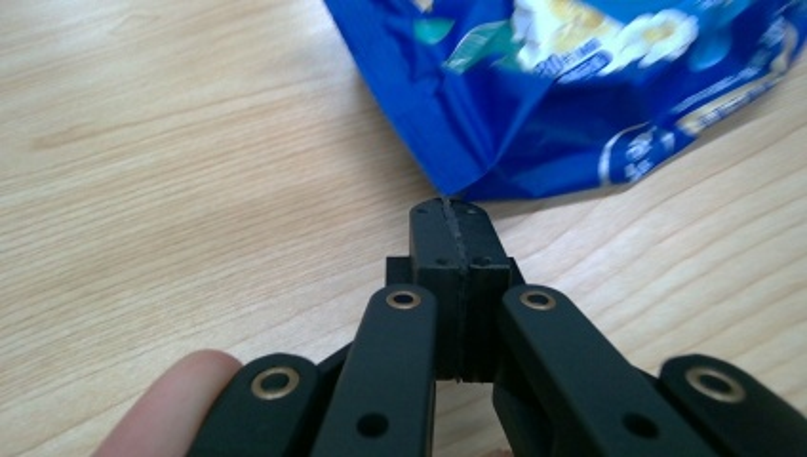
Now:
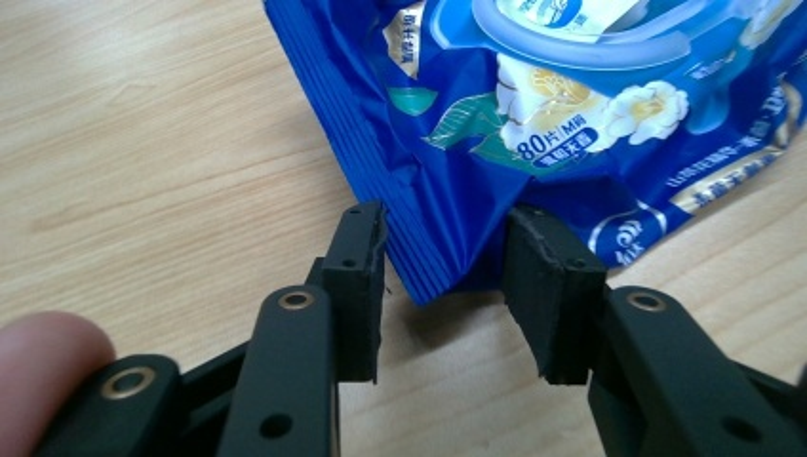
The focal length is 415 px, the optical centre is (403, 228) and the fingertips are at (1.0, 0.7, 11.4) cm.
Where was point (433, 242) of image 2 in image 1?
[460, 142]
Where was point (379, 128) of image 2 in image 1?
[403, 43]
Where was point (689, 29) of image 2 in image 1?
out of view
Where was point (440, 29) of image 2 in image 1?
out of view
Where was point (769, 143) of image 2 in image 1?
[770, 71]
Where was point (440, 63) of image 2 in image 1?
out of view
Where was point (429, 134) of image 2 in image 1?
[447, 58]
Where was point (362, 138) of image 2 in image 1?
[386, 51]
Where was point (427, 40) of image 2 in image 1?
out of view
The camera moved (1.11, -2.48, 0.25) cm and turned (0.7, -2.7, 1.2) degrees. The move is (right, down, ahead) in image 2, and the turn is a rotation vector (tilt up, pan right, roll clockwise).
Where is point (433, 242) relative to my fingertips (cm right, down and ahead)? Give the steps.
Match in image 1: (460, 142)
Lens distortion: small
With the camera's turn undone = (460, 142) rotated by (-0.7, 2.7, -1.2) degrees = (478, 145)
Shift in y = 145 − 242 = -97 px
Pixels from centre = 145 − 228 = -83 px
Depth = (focal length × move down − pixels from centre × move ahead) ÷ shift = (415 × (-2.48) − (-83) × 0.25) ÷ (-97) = (-1029.2 − (-20.75)) ÷ (-97) = -1008.45 ÷ (-97) = 10.4 cm
Right of the camera = (x − centre x) × depth ÷ focal length = (433 − 403) × 10.4 ÷ 415 = 0.8 cm
Down from the camera = (y − centre y) × depth ÷ focal length = (242 − 228) × 10.4 ÷ 415 = 0.4 cm
From the fingertips = (right, down, depth) − fingertips = (0.8, 0.4, 10.4) − (1.0, 0.7, 11.4) = (-0.2, -0.3, -1.0) cm
Between the fingers? yes
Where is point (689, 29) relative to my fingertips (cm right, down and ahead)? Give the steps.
Match in image 1: out of view, so can't triangulate
Depth ≈ 11.9 cm
Right of the camera = (x − centre x) × depth ÷ focal length = (689 − 403) × 11.9 ÷ 415 = 8.2 cm
Down from the camera = (y − centre y) × depth ÷ focal length = (29 − 228) × 11.9 ÷ 415 = -5.7 cm
From the fingertips = (right, down, depth) − fingertips = (8.2, -5.7, 11.9) − (1.0, 0.7, 11.4) = (7.2, -6.4, 0.5) cm
Between the fingers? no
